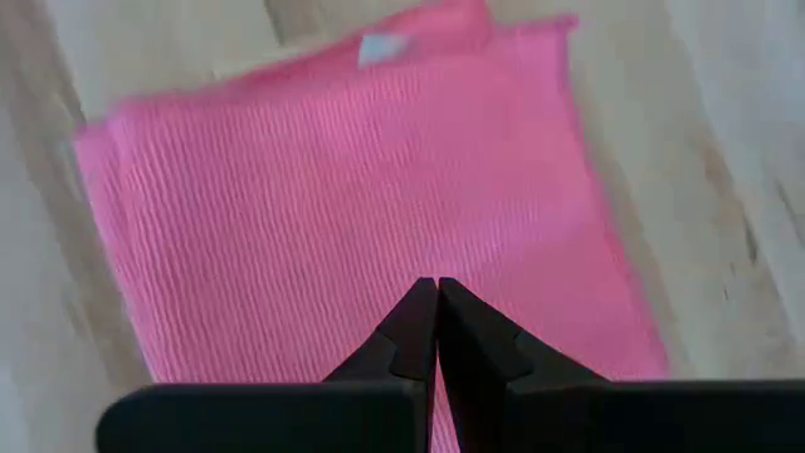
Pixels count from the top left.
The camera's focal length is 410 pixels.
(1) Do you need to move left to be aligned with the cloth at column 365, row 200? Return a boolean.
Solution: true
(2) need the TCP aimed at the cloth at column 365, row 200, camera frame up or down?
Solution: up
